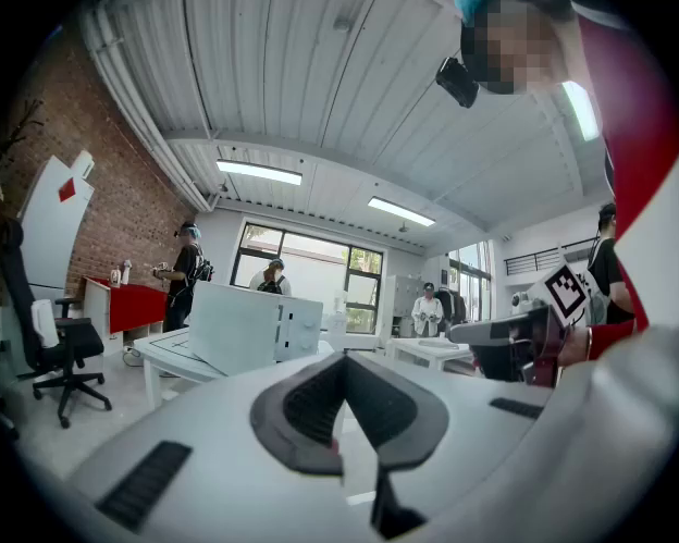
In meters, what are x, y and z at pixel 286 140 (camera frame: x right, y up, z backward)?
(-0.639, 1.571, -1.633)

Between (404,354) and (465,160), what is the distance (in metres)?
3.156

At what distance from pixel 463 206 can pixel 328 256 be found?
291.5cm

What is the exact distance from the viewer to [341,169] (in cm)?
186.1

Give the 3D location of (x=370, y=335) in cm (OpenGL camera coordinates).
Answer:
(69.4, -144.8, -351.2)

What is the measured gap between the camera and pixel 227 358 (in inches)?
14.72

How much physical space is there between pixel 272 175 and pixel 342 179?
1.012m

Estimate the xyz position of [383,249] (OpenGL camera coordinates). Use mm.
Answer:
(1121, 558, -4083)

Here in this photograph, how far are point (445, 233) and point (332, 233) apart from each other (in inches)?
103.06

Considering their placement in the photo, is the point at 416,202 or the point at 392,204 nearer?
the point at 392,204

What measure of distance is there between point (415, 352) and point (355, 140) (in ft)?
7.467

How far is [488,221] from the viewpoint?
8.064 feet

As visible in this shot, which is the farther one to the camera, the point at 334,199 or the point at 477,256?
the point at 477,256

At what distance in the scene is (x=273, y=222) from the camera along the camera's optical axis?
3.335 metres

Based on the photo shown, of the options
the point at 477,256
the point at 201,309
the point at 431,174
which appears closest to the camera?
the point at 201,309

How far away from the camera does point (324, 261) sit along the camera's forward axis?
12.465 ft

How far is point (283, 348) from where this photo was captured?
529mm

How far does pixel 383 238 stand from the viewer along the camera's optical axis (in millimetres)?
3933

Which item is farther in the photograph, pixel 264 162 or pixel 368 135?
pixel 264 162

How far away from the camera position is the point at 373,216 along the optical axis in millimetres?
3199

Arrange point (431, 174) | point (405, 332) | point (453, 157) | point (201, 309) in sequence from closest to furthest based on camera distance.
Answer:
point (201, 309)
point (453, 157)
point (431, 174)
point (405, 332)

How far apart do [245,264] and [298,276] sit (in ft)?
3.855

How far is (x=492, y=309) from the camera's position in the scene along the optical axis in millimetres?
5329
